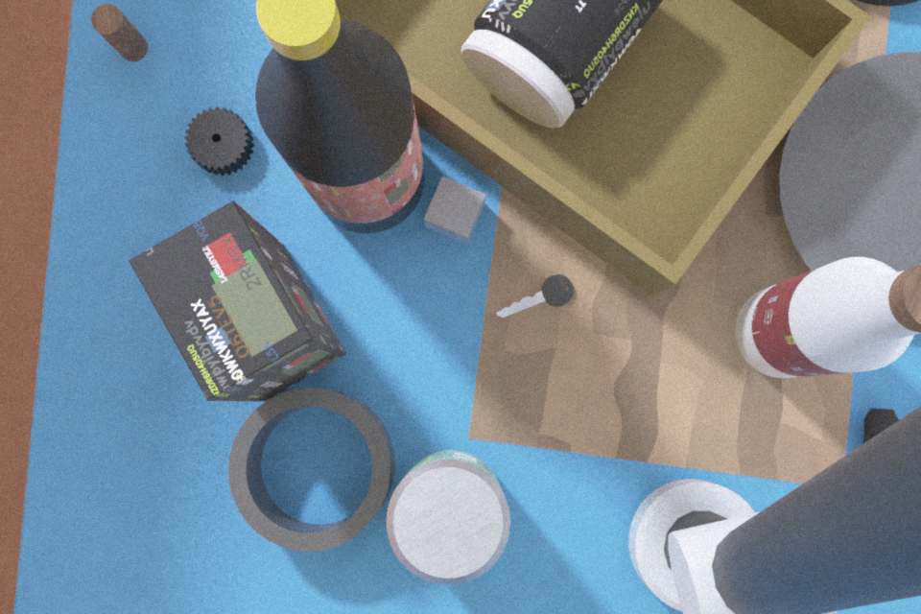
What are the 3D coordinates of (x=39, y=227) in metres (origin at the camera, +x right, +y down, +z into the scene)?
(-0.404, -0.076, 1.024)

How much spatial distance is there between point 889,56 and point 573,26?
22.2 centimetres

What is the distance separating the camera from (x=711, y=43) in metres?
0.708

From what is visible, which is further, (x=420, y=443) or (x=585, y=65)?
(x=420, y=443)

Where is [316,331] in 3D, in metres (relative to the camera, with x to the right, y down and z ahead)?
(-0.078, 0.013, 0.575)

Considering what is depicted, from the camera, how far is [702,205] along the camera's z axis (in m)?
0.698

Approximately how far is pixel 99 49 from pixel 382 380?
0.292 metres

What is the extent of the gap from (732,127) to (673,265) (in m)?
0.136

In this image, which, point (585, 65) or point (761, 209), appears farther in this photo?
point (761, 209)

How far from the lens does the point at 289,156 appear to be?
20.27 inches

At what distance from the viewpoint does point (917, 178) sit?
0.698 meters

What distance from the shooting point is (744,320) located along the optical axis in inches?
26.43

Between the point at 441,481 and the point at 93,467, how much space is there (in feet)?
0.847

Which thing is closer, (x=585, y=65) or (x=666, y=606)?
(x=585, y=65)

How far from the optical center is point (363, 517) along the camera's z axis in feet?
2.089

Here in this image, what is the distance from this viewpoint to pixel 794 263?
697mm

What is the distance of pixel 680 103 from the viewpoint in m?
0.704

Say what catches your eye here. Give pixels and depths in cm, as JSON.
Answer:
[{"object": "jar", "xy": [551, 51], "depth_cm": 62.1}]
